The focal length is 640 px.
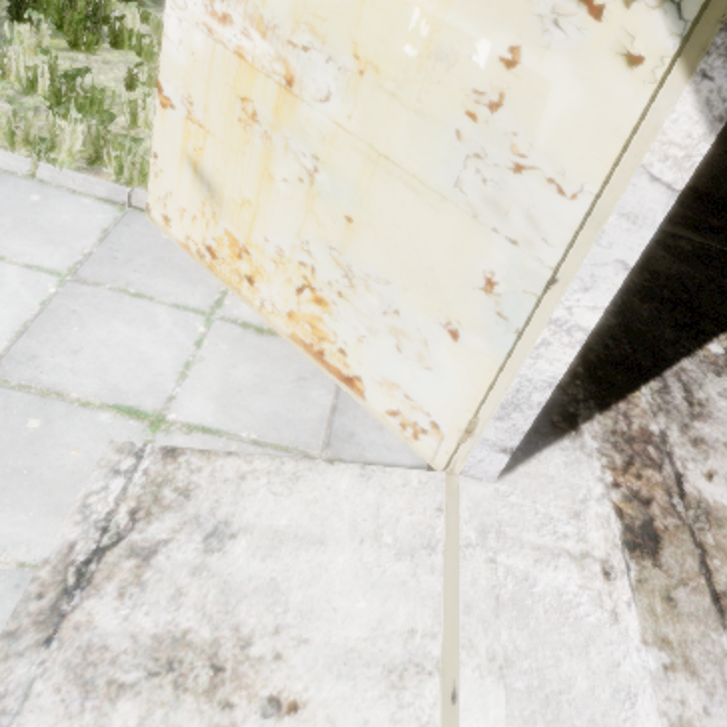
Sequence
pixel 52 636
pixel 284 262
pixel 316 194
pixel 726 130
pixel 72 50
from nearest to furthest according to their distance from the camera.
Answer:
1. pixel 52 636
2. pixel 316 194
3. pixel 284 262
4. pixel 72 50
5. pixel 726 130

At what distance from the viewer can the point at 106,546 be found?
351 cm

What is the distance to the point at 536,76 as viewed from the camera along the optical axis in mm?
2435

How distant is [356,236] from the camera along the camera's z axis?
11.4 feet

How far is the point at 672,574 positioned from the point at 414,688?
69.2 inches

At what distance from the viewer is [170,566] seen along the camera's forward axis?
344 centimetres

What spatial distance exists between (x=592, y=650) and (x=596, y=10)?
9.89 ft

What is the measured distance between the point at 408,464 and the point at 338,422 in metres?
0.55

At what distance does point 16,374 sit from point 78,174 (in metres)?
2.05

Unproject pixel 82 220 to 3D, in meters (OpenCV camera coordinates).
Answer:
(-2.15, -1.15, 5.24)

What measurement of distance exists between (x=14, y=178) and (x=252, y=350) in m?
2.50

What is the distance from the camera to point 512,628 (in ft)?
10.9

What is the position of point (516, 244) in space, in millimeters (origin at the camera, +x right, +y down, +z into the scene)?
(715, -556, 2838)

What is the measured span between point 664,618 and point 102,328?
389cm

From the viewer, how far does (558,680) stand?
3183 mm

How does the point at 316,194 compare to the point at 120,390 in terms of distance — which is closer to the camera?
the point at 316,194

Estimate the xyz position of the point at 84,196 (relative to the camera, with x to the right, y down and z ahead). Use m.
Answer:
(-2.23, -1.40, 5.45)

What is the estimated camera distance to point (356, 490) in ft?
12.4

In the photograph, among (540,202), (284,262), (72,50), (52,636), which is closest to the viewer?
(540,202)

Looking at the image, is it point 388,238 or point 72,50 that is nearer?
point 388,238

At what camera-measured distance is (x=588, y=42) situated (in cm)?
224

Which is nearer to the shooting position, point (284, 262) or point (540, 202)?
point (540, 202)

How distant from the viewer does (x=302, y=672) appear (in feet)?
10.2
